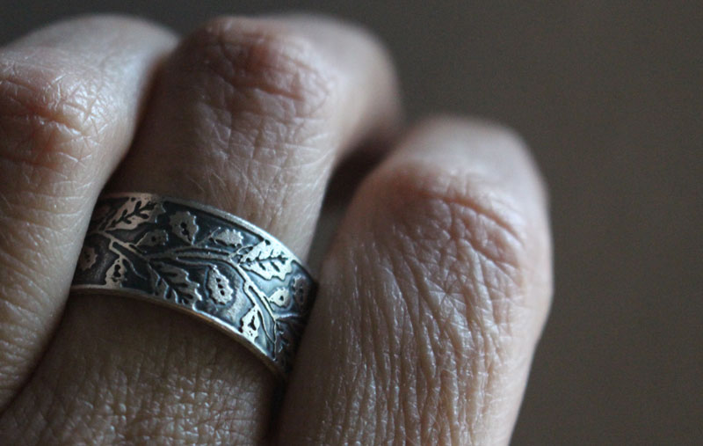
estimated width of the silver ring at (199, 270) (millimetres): 8
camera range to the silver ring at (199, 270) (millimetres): 76
